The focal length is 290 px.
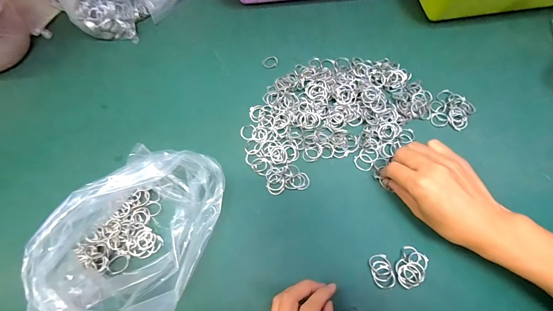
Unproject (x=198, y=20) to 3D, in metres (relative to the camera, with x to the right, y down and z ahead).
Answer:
(-0.129, -0.223, 0.470)

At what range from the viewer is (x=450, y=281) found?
29.3cm

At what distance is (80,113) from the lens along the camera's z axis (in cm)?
39.8

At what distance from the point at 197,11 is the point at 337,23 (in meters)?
0.233

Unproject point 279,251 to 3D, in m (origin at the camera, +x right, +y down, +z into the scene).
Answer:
(0.004, 0.108, 0.322)

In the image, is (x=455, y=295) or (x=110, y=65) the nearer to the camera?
(x=455, y=295)

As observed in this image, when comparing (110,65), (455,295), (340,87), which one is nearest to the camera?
(455,295)

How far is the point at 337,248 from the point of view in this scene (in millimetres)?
318

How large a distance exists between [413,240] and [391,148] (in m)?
0.112

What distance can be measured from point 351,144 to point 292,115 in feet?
0.286

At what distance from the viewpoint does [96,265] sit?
1.017 feet

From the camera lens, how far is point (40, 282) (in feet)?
0.658

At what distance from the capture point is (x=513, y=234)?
0.805 ft

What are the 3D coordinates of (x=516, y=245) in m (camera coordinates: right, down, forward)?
(0.204, 0.077, 0.243)

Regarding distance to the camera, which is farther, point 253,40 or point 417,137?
point 253,40

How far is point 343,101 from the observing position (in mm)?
381

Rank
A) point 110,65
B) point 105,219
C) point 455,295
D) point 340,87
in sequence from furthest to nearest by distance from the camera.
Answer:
point 110,65 → point 340,87 → point 105,219 → point 455,295

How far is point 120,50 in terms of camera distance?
45.4 centimetres

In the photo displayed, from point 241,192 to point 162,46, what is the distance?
0.915 ft

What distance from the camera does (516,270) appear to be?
9.79 inches

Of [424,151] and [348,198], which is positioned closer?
[424,151]

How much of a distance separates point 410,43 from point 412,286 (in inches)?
13.32

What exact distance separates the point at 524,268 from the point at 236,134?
0.322m
